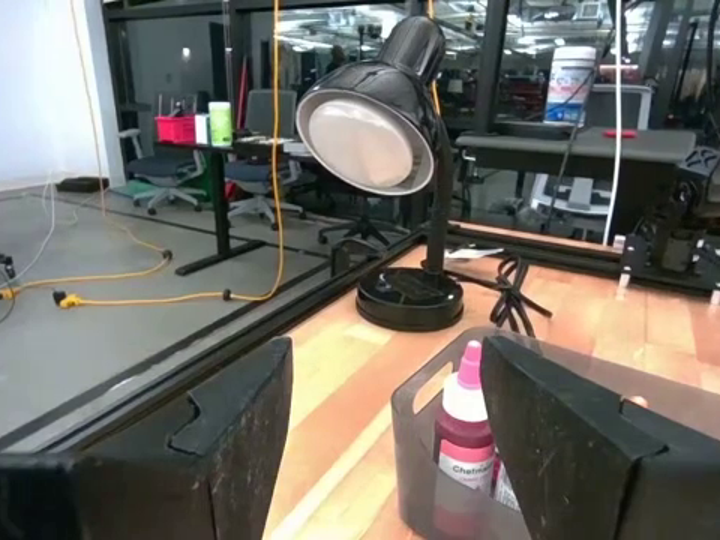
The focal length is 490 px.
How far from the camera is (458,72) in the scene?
2940 mm

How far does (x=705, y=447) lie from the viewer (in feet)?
0.200

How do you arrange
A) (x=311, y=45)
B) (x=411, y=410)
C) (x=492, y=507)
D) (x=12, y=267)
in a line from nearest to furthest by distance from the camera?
(x=492, y=507) → (x=411, y=410) → (x=12, y=267) → (x=311, y=45)

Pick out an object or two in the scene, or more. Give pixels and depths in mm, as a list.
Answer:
- tray [416, 462]: 264 mm

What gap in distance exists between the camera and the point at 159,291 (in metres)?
2.609

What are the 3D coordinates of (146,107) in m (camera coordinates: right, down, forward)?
(-1.886, -1.433, 4.227)

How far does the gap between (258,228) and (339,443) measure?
130.24 inches

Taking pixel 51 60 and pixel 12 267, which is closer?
pixel 12 267

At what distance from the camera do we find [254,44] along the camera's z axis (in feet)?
11.847

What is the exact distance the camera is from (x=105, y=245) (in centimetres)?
328.3

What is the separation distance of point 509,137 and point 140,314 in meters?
1.991

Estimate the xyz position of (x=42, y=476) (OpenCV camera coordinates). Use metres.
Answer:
(-0.023, 0.015, 0.034)

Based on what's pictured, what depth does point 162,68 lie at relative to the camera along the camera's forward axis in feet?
13.461

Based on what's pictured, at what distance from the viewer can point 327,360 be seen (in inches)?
18.68

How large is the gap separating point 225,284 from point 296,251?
2.226 feet

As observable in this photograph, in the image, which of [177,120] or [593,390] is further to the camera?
[177,120]

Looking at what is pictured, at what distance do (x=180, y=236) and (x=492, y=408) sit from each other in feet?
12.024

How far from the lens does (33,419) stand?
1.628 meters
